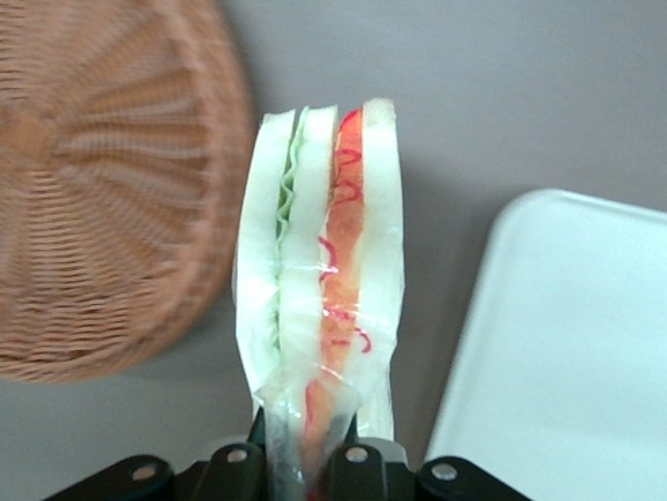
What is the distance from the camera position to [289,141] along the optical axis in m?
0.162

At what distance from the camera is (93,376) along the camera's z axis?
1.067 ft

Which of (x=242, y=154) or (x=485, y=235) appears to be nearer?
(x=242, y=154)

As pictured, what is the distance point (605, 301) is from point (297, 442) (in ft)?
0.876

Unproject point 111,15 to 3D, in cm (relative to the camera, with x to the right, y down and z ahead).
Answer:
(-12.6, -13.4, 30.0)

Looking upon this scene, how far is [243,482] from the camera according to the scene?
0.107m

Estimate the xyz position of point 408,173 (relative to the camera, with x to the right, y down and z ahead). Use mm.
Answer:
(46, -47, 317)

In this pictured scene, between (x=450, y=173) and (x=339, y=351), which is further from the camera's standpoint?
(x=450, y=173)

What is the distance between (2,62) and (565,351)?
391 mm

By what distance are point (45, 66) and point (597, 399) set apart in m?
0.404

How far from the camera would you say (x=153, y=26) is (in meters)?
0.297

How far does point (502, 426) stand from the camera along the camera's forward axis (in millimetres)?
355

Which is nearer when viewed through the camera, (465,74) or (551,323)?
(465,74)

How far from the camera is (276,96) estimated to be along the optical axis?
313mm

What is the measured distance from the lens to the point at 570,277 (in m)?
0.320

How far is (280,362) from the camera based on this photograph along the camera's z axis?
132 mm

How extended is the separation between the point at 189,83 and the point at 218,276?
113mm

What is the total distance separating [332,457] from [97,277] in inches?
10.89

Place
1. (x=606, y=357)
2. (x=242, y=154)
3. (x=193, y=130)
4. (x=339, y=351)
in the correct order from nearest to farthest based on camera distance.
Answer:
(x=339, y=351), (x=242, y=154), (x=193, y=130), (x=606, y=357)

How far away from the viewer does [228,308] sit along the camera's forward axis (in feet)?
1.167

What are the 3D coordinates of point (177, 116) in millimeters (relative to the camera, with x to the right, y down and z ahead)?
(-92, -79, 311)

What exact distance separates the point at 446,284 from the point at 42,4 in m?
0.291

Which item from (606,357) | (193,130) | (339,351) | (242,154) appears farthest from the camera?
(606,357)
